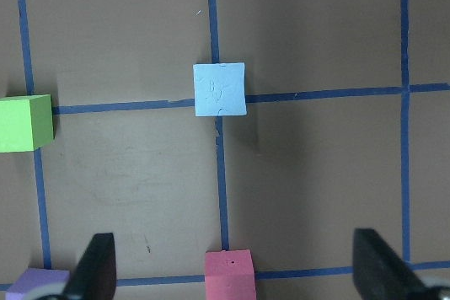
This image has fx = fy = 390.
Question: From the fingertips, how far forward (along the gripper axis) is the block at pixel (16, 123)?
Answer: 11.3 inches more.

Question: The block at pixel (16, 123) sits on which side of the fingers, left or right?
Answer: Hmm, left.

